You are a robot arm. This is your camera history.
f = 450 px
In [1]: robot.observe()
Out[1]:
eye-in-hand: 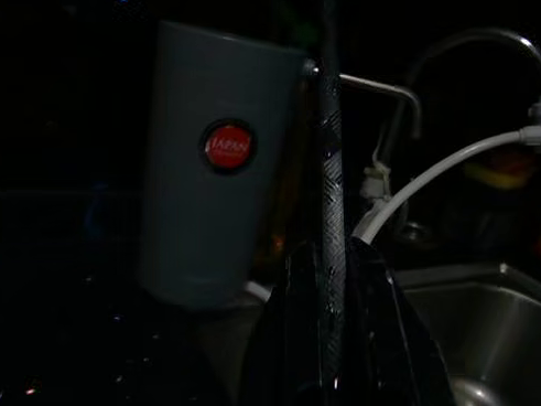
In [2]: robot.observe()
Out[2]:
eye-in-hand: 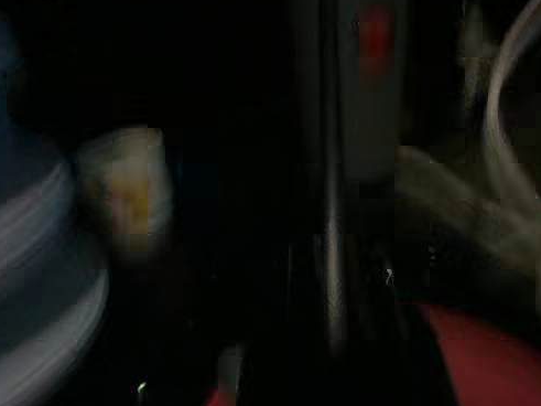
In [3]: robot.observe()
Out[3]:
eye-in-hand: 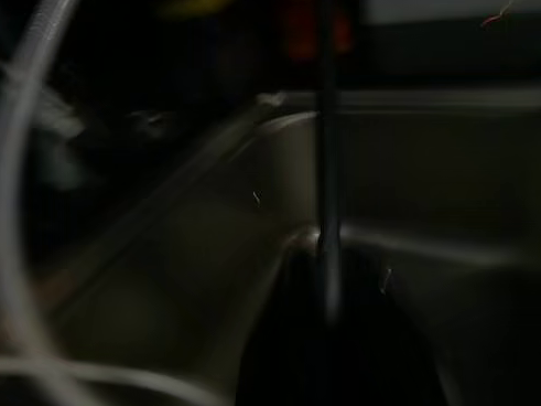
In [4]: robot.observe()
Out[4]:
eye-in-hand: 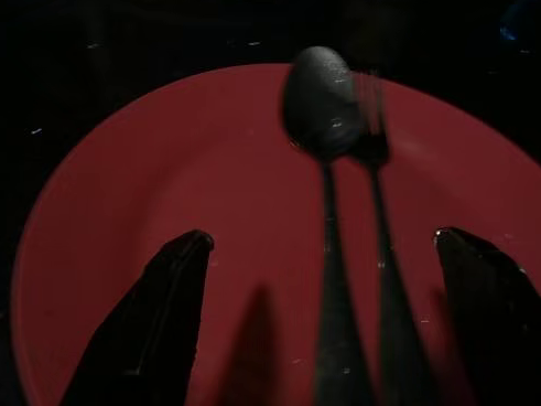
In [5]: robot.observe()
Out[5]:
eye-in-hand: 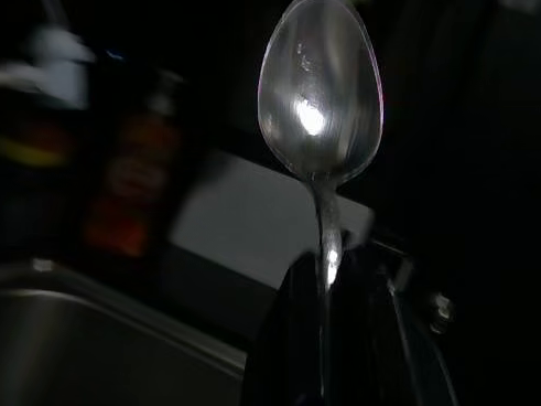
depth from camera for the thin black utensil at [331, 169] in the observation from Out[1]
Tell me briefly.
It's 9.7 centimetres away.
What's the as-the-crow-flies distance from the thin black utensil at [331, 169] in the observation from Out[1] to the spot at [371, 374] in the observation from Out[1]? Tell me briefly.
4.3 centimetres or so.
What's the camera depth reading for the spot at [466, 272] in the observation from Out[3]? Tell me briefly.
Maybe 49.6 centimetres.
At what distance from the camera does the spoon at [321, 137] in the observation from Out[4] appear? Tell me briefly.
Around 18.9 centimetres.
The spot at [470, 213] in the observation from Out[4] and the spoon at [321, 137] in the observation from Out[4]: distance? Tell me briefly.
They're about 6.9 centimetres apart.
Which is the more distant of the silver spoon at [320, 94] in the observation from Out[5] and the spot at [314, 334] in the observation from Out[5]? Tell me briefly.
The farther one is the silver spoon at [320, 94] in the observation from Out[5].
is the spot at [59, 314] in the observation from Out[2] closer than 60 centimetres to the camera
Yes
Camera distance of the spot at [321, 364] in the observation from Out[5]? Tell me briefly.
7.4 centimetres or so.
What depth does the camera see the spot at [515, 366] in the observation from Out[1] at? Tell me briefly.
Estimated at 56.9 centimetres.
